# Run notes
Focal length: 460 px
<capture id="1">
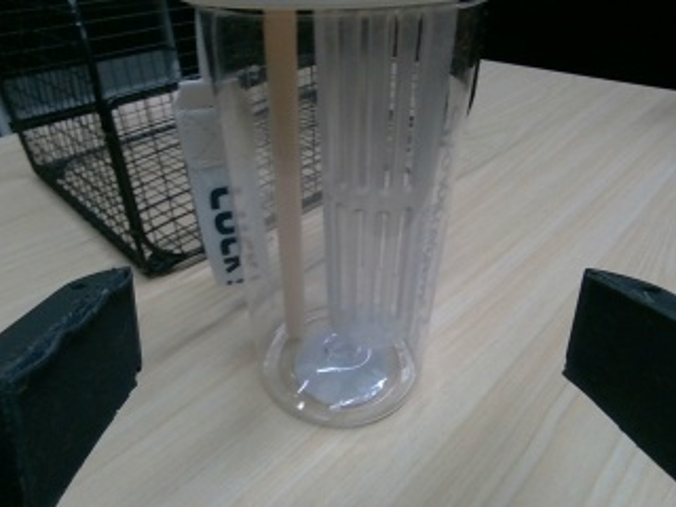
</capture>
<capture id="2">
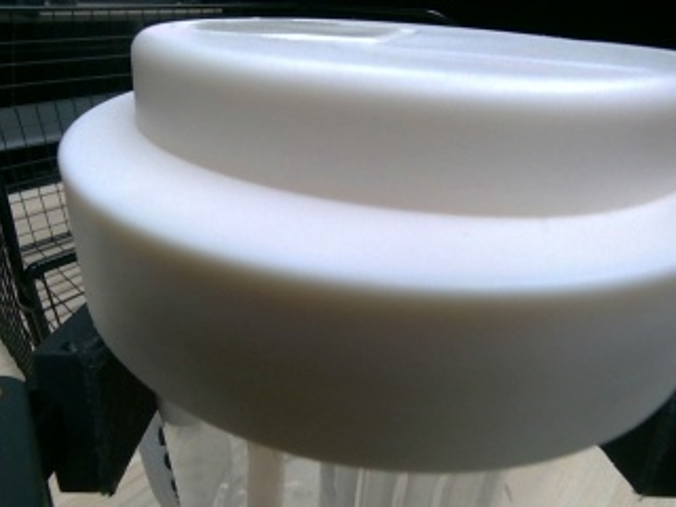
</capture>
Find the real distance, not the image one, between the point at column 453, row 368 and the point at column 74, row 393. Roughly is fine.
approximately 55 mm
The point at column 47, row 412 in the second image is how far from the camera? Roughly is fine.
approximately 65 mm
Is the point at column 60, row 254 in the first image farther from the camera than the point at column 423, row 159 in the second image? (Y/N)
Y
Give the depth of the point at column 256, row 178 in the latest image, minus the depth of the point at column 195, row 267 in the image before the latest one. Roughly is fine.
-212 mm
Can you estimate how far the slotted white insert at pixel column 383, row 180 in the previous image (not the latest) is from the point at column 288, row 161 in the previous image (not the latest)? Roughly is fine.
approximately 26 mm
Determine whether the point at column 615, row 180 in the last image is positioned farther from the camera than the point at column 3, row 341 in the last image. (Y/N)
N
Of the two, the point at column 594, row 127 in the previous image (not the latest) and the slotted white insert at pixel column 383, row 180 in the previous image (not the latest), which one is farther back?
the point at column 594, row 127 in the previous image (not the latest)
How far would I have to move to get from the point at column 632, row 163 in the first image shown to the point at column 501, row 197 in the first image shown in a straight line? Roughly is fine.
approximately 126 mm
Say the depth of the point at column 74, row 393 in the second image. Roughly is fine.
approximately 66 mm
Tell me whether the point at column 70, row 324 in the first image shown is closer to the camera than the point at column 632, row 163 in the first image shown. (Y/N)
Y
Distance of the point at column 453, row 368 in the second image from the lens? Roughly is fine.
approximately 45 mm
